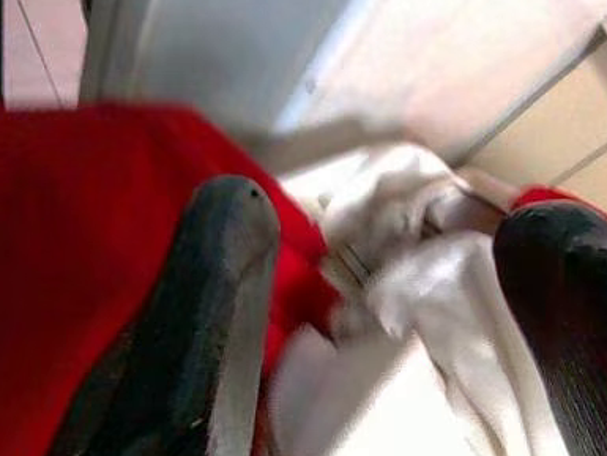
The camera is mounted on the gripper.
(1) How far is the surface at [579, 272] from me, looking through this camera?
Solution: 7.6cm
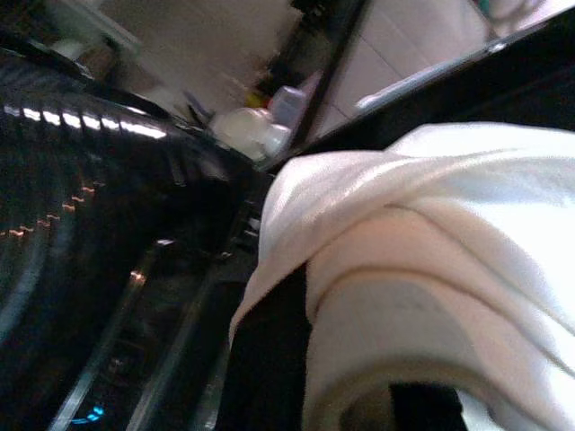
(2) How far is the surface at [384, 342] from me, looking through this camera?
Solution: 7.0cm
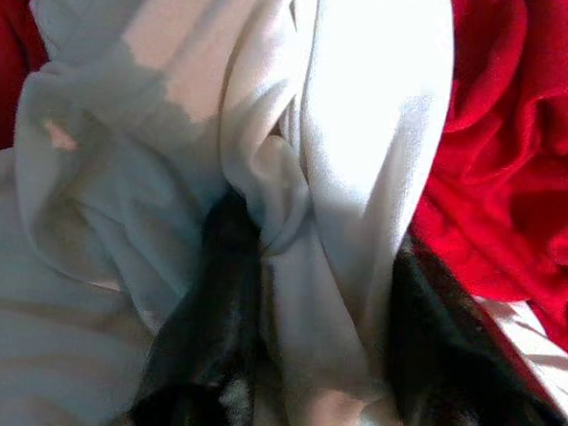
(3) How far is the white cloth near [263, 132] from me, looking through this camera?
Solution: 7.7cm
